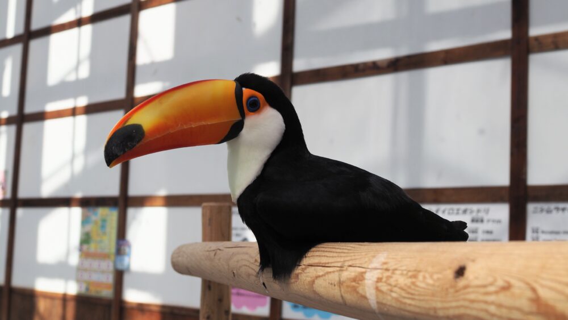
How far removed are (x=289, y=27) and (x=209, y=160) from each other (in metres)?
1.16

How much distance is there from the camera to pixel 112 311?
484cm

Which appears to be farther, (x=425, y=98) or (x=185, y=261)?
(x=425, y=98)

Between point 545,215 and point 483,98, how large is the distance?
27.9 inches

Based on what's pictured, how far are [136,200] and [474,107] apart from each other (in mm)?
2814

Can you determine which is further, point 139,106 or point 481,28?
point 481,28

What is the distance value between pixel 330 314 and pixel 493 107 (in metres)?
1.54

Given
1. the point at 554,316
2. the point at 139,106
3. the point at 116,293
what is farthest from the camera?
the point at 116,293

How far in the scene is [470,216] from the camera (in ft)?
10.3

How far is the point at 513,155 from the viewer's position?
9.89ft

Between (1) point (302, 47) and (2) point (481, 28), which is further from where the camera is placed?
(1) point (302, 47)

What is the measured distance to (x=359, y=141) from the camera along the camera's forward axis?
3586 mm

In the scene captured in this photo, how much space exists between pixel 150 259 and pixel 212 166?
100 cm

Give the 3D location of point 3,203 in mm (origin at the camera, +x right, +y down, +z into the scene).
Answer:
(-2869, 448, 5867)

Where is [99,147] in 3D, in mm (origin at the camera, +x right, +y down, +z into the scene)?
(-1623, -110, 5031)

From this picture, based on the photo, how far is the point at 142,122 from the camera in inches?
49.7

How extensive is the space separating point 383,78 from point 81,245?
317cm

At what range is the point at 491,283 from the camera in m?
0.70

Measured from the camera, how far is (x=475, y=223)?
3.13 metres

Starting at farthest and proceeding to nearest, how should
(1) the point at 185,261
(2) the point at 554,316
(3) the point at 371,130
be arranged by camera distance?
(3) the point at 371,130 → (1) the point at 185,261 → (2) the point at 554,316

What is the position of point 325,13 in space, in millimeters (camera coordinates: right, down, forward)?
(276, -964, 3787)

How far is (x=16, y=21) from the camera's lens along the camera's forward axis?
19.8ft

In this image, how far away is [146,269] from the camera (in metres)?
4.66
